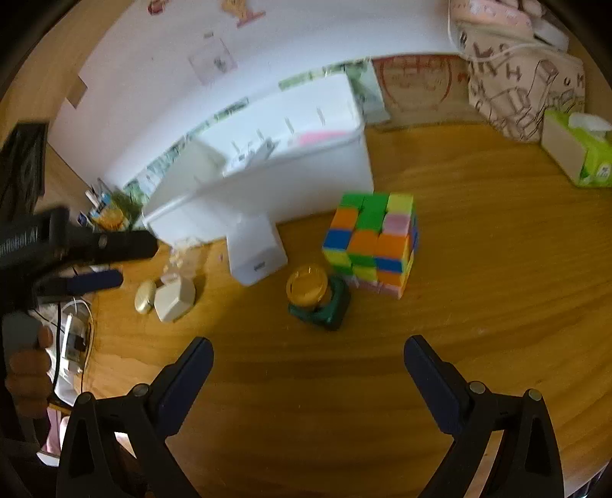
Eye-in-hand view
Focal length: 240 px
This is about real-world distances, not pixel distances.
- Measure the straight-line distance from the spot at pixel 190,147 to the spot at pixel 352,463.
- Between the spot at pixel 190,147 and the spot at pixel 352,463, the distance is 0.510 m.
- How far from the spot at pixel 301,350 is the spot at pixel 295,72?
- The distance separating the spot at pixel 295,72 and the spot at pixel 301,350 is roughly 0.391 m.
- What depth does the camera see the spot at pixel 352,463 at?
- From where the picture was taken, the spot at pixel 352,463 is about 0.123 m away.
